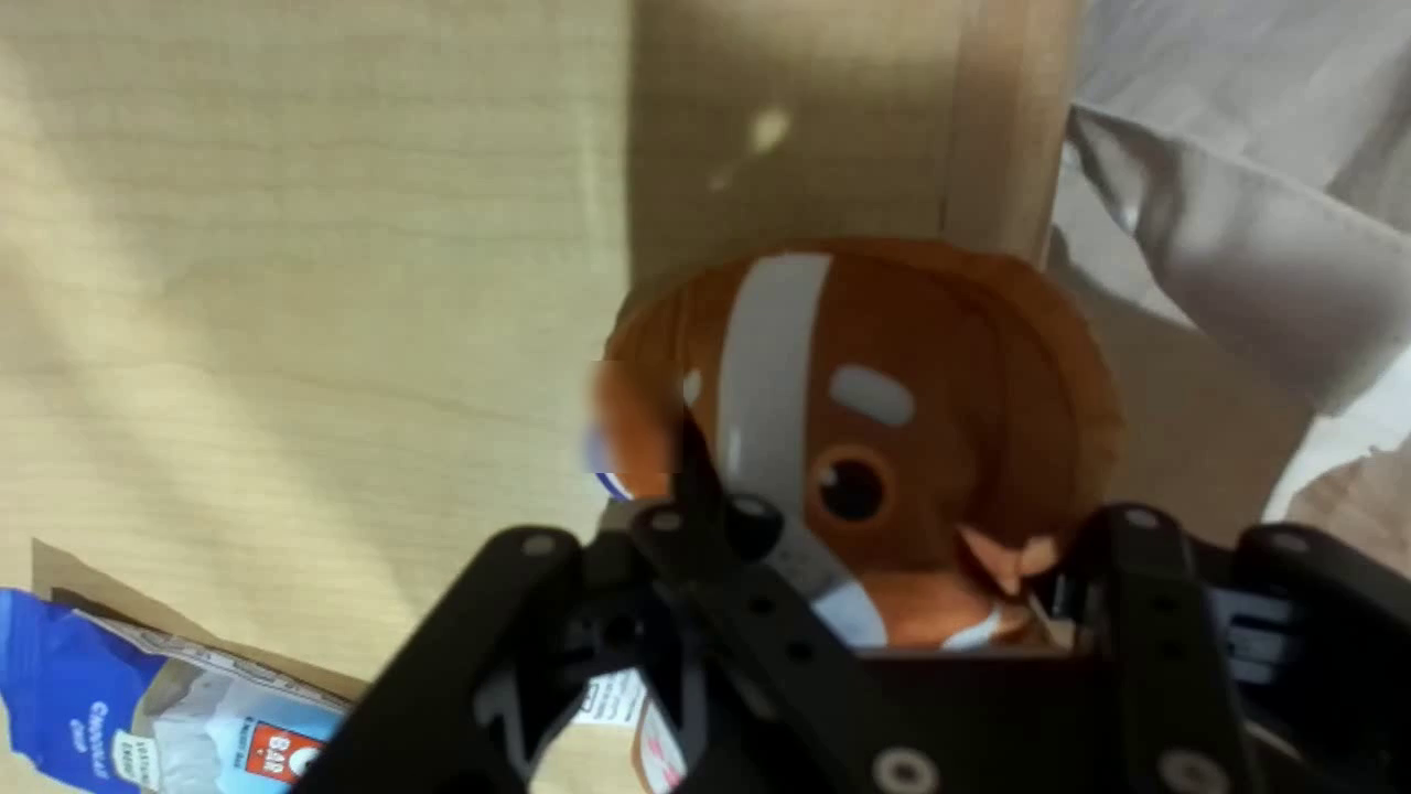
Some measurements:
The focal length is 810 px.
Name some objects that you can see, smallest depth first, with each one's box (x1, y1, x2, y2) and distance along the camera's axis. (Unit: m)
- white cloth: [1056, 0, 1411, 517]; 0.160 m
- blue snack bar wrapper: [0, 589, 349, 794]; 0.223 m

